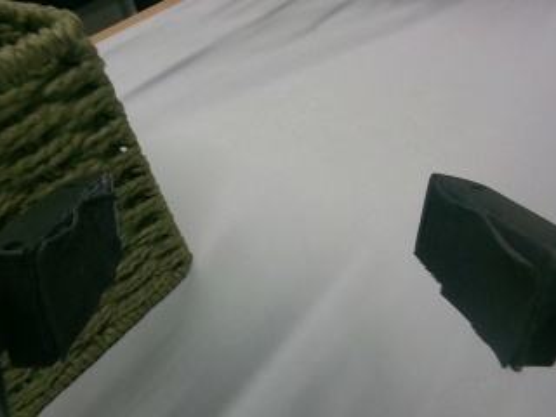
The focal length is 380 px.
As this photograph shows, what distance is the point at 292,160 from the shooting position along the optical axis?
242mm

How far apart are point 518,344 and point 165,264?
139 millimetres

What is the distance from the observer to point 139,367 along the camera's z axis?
0.155m

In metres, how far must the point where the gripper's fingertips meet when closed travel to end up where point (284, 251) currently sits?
0.082

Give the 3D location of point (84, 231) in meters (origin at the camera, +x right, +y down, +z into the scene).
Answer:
(-0.042, 0.005, 0.079)

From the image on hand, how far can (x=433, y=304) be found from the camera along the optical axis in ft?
0.536

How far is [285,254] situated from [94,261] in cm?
11.7

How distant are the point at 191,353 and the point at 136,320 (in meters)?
0.032

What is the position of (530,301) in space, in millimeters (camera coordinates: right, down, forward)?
(45, 17, 71)

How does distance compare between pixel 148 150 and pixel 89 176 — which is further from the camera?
pixel 148 150

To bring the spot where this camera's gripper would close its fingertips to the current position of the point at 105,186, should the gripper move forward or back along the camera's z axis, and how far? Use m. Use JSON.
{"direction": "back", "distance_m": 0.023}

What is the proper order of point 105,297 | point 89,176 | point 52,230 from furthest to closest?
point 105,297 > point 89,176 > point 52,230

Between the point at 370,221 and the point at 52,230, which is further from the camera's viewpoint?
the point at 370,221

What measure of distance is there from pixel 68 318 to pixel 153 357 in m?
0.096

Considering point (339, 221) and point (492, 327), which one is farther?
point (339, 221)

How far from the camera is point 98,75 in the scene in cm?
11.5

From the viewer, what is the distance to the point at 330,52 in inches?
13.87

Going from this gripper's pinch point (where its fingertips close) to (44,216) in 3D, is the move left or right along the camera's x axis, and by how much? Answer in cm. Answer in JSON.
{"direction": "left", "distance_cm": 4.8}

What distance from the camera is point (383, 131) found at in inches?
10.00

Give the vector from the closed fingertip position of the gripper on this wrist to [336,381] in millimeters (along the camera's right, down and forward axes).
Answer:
(22, 63, 33)

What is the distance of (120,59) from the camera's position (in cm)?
41.6

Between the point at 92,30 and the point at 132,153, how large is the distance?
1.941m

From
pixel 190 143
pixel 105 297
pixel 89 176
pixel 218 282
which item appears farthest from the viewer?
pixel 190 143

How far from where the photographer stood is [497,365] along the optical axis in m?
0.144

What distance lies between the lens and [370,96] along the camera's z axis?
287 millimetres

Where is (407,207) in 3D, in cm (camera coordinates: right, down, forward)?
(6.7, 0.0, 20.4)

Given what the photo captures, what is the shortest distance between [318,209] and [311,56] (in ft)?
0.658
